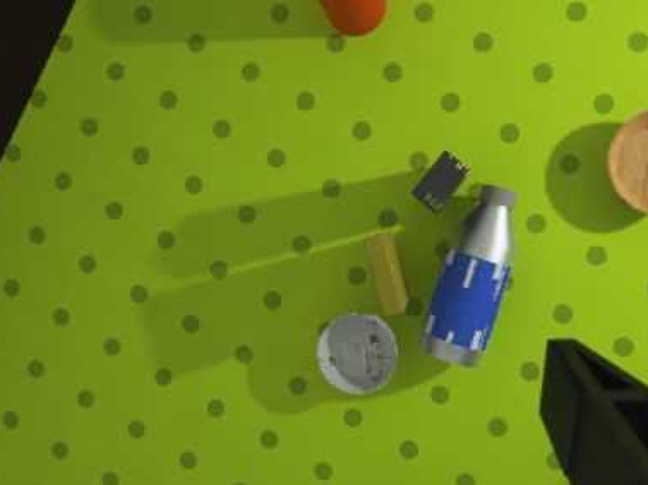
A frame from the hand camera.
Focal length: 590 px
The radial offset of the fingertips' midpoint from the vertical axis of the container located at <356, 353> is 0.087 meters.
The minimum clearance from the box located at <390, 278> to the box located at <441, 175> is 0.035 meters.
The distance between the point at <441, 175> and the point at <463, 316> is 0.117 meters.
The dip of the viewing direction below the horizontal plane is 78 degrees.
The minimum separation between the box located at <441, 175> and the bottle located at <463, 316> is 0.015 meters.
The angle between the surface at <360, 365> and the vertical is 90 degrees.
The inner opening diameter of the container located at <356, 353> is 0.065 meters.
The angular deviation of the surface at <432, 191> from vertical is 90 degrees.
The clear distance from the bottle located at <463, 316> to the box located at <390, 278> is 0.017 meters.
